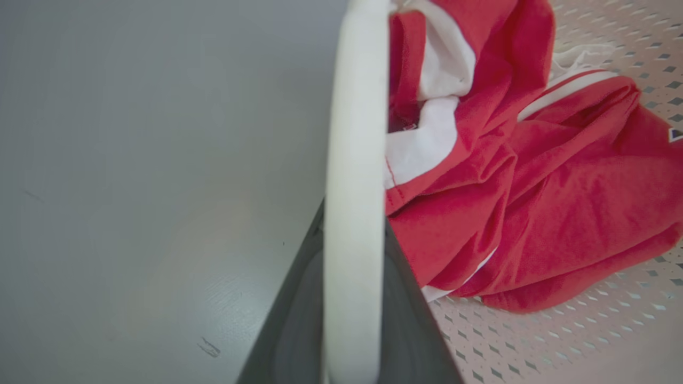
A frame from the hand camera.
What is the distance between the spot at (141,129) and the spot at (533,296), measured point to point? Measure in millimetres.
It comes to 301 mm.

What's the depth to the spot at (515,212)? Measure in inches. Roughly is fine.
7 in.

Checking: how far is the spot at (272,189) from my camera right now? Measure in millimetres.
Roughly 199 mm.

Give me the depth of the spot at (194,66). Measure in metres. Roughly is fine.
Around 0.18 m.

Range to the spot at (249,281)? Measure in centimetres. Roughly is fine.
It's roughly 21 cm from the lens.

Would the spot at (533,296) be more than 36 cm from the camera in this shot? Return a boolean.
False

